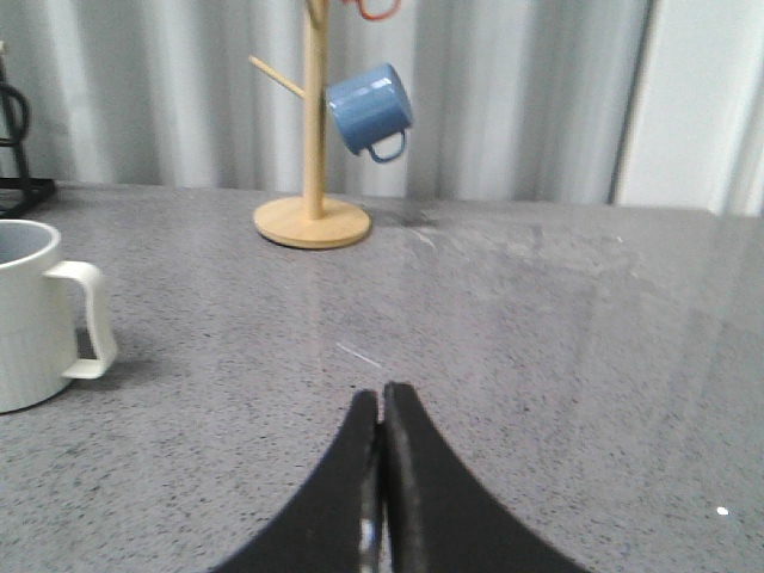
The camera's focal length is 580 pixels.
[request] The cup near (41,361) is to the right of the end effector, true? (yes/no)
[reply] no
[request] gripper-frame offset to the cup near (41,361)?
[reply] 0.198 m left; 0.097 m down; 0.207 m forward
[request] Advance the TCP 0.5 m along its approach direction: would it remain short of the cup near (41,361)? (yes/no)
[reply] no
